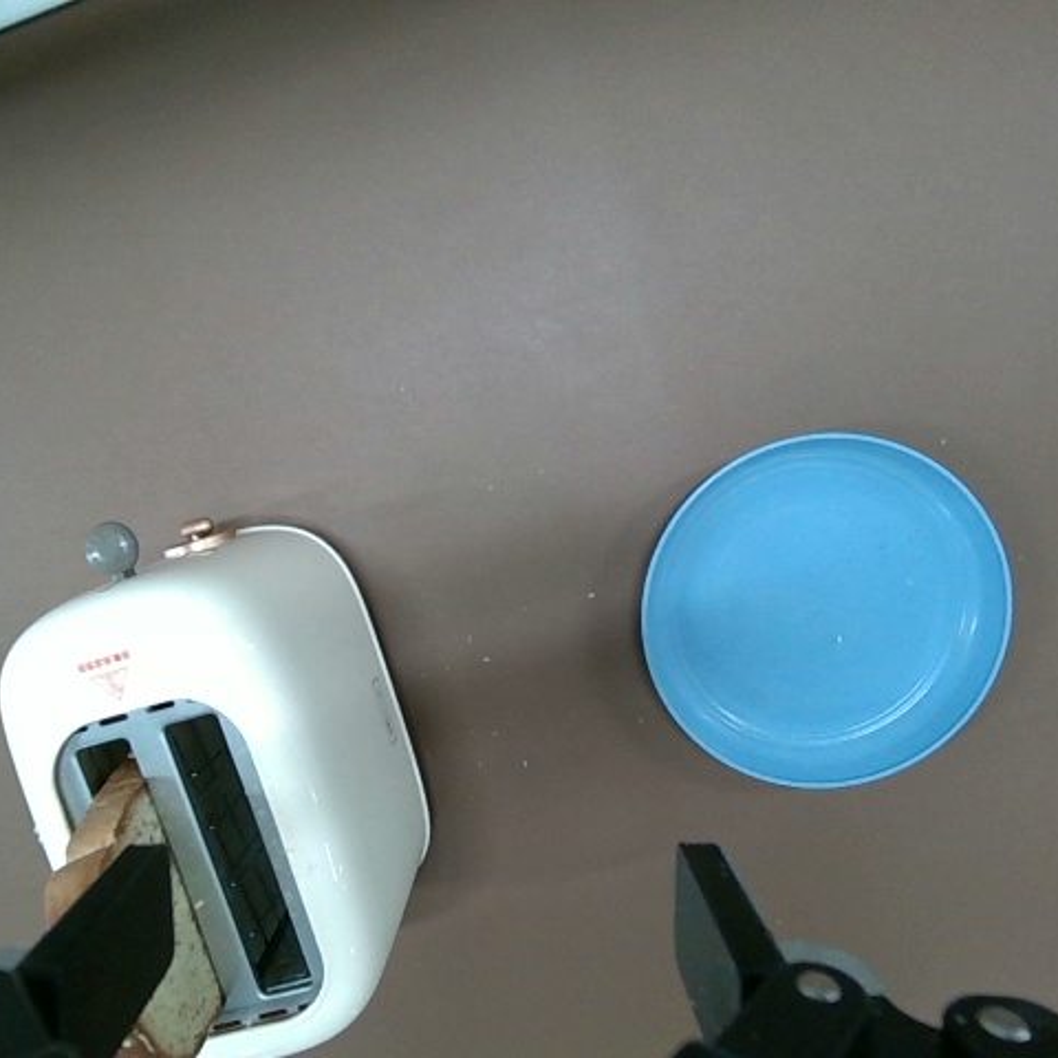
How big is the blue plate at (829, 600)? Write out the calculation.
Actual size ≈ 19.8 cm
Edges: (642, 610), (1010, 610)
Size in the image = 1010 − 642 = 368 px
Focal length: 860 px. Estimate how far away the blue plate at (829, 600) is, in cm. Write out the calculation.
Depth = focal length × actual size / size in the image = 860 × 19.8 / 368 = 46.3 cm
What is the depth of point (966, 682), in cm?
47.1
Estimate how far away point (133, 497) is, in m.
0.51
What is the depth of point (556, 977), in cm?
53.5
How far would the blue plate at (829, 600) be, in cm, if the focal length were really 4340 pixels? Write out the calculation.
Depth = focal length × actual size / size in the image = 4340 × 19.8 / 368 = 233.5 cm
